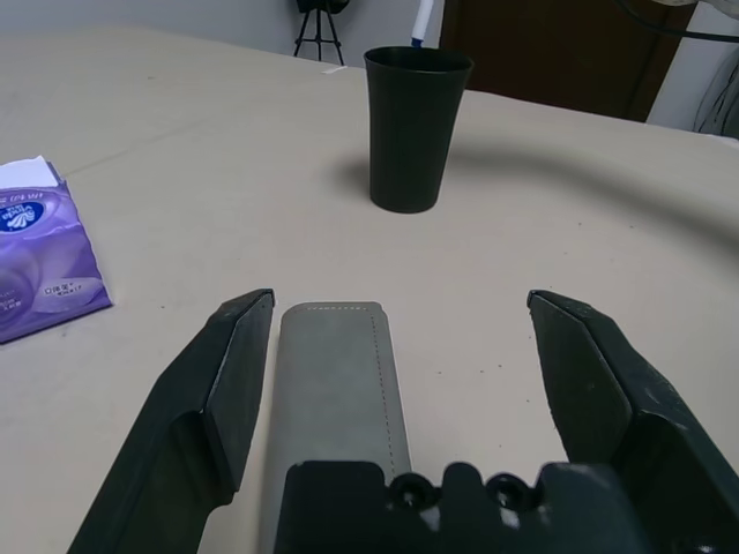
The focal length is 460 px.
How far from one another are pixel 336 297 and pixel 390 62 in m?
0.199

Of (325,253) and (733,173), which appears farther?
(733,173)

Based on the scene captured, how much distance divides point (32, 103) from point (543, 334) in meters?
0.662

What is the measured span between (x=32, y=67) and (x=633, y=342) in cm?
84.0

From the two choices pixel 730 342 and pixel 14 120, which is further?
pixel 14 120

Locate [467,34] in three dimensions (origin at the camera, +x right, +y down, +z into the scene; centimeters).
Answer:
(44.6, -112.5, 207.9)

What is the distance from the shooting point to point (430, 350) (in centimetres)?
25.9

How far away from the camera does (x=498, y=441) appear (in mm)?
214

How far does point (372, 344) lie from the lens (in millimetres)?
228

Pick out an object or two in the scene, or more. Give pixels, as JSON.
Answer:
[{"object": "grey glasses case", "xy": [333, 382]}]

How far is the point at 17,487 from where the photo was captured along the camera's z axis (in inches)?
7.32

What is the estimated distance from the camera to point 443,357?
0.839ft

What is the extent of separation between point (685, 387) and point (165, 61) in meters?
0.821

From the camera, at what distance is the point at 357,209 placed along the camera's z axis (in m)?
0.385

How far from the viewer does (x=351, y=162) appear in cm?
45.9

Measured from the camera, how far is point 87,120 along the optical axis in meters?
0.510

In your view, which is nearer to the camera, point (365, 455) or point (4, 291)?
point (365, 455)

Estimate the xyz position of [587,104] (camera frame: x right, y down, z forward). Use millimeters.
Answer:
(979, -785, 2036)
